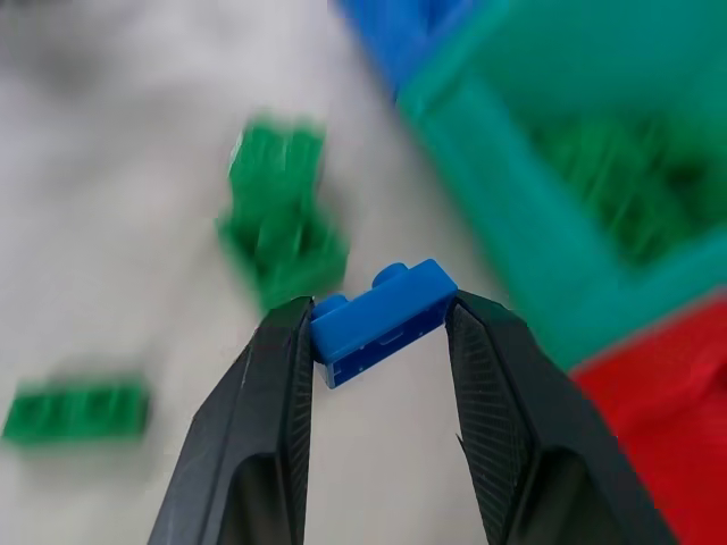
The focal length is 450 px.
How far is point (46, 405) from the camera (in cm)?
12.7
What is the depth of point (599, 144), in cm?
18.3
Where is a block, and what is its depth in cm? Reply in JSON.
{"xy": [359, 332], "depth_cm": 8.9}
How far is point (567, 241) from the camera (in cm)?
12.5
